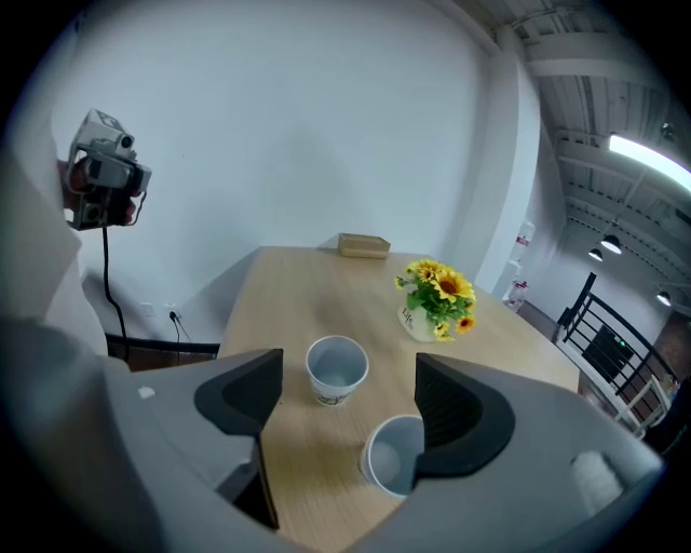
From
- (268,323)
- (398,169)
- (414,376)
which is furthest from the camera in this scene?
(398,169)

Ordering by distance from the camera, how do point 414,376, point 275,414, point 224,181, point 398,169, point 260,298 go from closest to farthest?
point 275,414 < point 414,376 < point 260,298 < point 224,181 < point 398,169

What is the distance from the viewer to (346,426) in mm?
173

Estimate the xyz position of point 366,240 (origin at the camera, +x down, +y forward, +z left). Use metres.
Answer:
(-0.158, 0.744, -0.089)

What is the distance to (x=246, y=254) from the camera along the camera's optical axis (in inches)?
27.03

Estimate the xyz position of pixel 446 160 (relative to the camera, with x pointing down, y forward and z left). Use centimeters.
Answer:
(-67.8, 76.3, -58.9)

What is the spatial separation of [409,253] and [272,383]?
1036 millimetres

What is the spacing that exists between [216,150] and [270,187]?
279mm

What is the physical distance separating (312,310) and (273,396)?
1.021 ft

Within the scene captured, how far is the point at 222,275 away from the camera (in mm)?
689

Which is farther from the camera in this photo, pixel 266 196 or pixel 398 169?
pixel 398 169

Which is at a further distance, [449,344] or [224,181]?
[224,181]

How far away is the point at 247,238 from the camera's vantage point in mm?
656

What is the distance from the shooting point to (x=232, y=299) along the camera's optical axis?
2.501 feet

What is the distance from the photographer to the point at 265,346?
0.264 metres

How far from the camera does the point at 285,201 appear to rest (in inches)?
25.24

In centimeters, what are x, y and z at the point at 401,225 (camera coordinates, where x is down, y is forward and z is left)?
(-27.9, 87.9, -30.5)

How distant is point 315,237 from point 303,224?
3.31 inches

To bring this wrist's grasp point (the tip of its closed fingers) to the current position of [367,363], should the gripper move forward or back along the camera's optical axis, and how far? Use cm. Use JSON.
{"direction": "forward", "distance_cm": 7.6}

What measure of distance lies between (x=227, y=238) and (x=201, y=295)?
368mm

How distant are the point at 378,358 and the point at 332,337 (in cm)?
13.7

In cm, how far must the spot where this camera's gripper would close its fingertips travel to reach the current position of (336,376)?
16.7

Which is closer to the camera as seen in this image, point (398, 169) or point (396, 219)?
point (398, 169)

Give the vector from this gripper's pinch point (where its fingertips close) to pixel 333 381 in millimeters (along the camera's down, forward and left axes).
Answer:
(116, 122, 15)

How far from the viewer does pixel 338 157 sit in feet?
2.029

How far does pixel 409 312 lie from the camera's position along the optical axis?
35.4 cm

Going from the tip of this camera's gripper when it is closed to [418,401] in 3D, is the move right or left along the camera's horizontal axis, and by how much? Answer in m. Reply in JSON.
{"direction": "right", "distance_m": 0.047}
